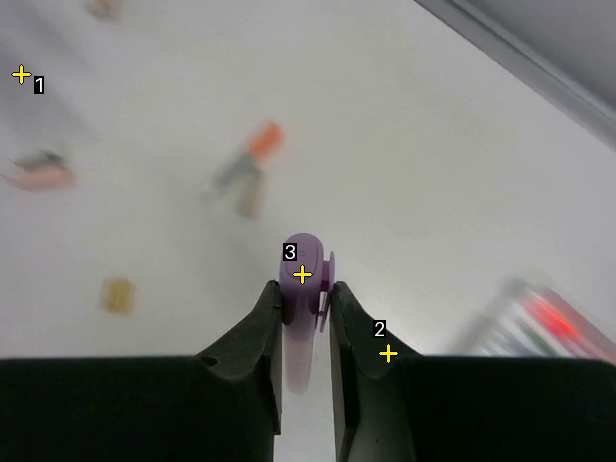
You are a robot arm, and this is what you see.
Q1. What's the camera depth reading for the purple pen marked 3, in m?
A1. Approximately 0.123 meters

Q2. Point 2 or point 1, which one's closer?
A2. Point 2

